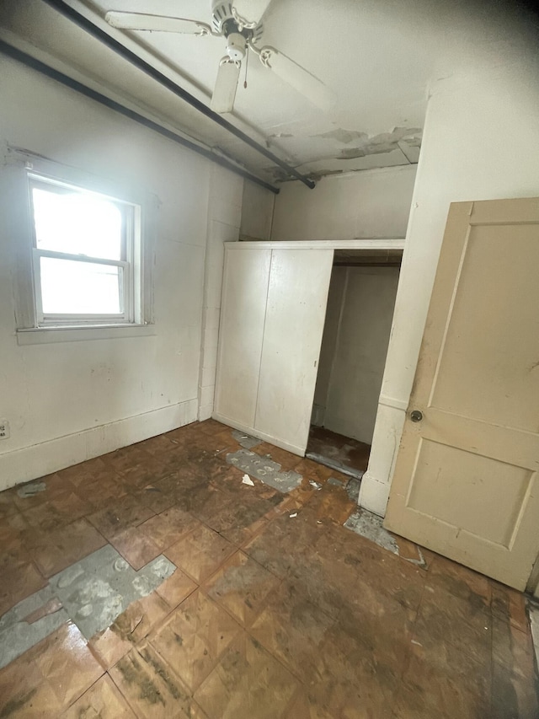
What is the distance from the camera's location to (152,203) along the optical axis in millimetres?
2494

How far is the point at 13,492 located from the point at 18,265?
155cm

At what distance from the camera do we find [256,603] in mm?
1438

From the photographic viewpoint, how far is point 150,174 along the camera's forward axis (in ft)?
8.04

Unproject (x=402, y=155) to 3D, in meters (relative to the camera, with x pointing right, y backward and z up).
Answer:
(1.16, -2.52, 1.77)

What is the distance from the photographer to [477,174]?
5.31 ft

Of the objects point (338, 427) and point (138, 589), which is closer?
point (138, 589)

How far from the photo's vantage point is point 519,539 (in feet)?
5.26

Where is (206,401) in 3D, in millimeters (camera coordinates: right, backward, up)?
(-737, -3408, -495)

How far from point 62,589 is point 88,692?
51 centimetres

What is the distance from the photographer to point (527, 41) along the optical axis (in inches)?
53.3

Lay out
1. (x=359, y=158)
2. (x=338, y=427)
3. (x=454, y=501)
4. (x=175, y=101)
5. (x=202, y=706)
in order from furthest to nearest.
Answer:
1. (x=338, y=427)
2. (x=359, y=158)
3. (x=175, y=101)
4. (x=454, y=501)
5. (x=202, y=706)

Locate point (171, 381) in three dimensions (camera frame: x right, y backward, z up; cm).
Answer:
(-102, -302, -23)

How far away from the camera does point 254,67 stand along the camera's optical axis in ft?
5.53

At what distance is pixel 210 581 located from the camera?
5.02ft

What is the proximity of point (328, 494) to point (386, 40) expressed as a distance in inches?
110

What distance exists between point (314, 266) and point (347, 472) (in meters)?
1.86

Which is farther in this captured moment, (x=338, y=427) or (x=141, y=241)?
(x=338, y=427)

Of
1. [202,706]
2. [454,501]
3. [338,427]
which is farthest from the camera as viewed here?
[338,427]

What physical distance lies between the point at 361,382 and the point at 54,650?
122 inches

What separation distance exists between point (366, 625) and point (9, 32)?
3.66m

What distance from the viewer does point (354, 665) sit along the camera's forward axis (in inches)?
48.4

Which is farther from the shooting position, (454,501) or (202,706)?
(454,501)
